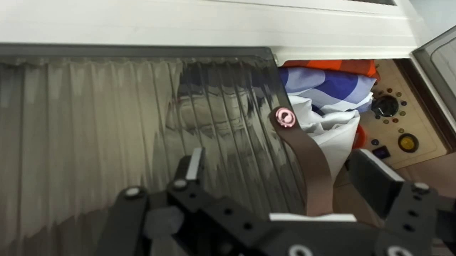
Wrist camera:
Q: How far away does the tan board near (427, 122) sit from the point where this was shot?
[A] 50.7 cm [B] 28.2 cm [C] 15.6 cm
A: B
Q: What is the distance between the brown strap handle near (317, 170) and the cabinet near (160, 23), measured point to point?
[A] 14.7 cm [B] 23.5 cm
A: A
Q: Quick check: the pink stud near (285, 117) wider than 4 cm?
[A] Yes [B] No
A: B
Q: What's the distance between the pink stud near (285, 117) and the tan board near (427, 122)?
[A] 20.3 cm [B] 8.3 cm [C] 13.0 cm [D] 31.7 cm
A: A
